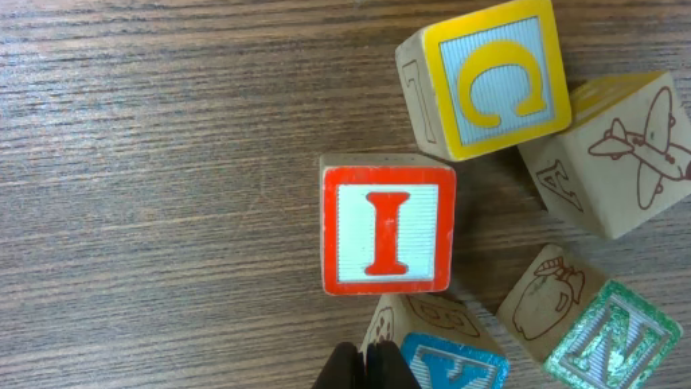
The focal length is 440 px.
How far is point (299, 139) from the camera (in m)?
0.121
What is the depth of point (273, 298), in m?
0.130
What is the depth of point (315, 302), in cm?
13.2
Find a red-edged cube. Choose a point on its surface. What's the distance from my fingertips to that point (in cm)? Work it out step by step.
Where the fingertips would meet: pixel (364, 364), depth ~ 9.5 cm
Red-edged cube: pixel (387, 193), depth ~ 9.6 cm
Ahead = object depth - fingertip depth = 9.6 - 9.5 = 0.1 cm
Right of the fingertips ~ 0.5 cm
Down from the fingertips ~ -3.7 cm
Total distance = sqrt(ahead**2 + right**2 + down**2) = sqrt(0.1**2 + 0.5**2 + (-3.7)**2) = 3.7 cm
